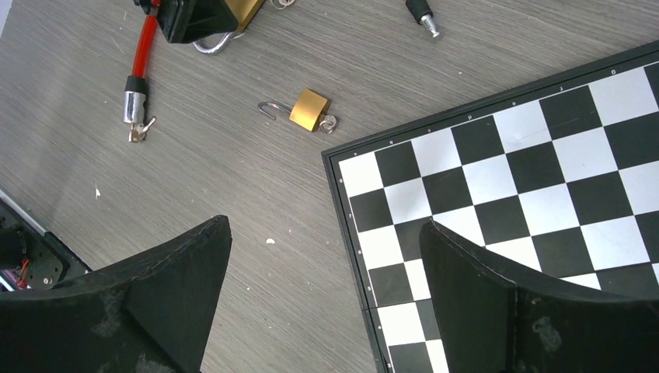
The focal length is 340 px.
What advance is still needed to bring the fingertips level with the padlock at (308,116) in centimetres? Roughly is fine. Digits only.
20
Right or left: which way to slide the gripper toward the padlock at (308,116)?
left
